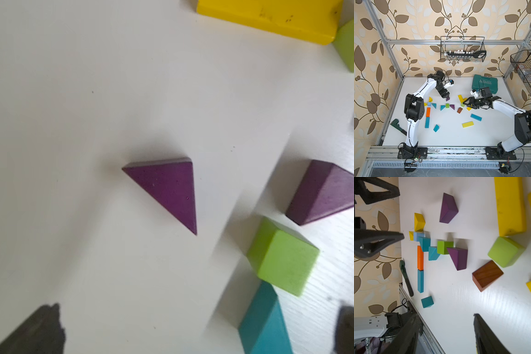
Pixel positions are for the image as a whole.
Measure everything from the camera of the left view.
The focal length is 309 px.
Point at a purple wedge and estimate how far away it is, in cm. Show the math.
Position in the image: (167, 187)
Edge pixels: (158, 203), (193, 163)
Span in the image = sqrt((193 - 158)**2 + (203 - 163)**2) = 53 px
Real span ~ 3.1 cm
Distance from the camera = focal length * real span / span in the image = 309 * 3.1 / 53 = 18.1 cm
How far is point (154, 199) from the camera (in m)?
0.206
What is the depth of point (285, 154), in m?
0.209
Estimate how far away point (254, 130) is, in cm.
20.7
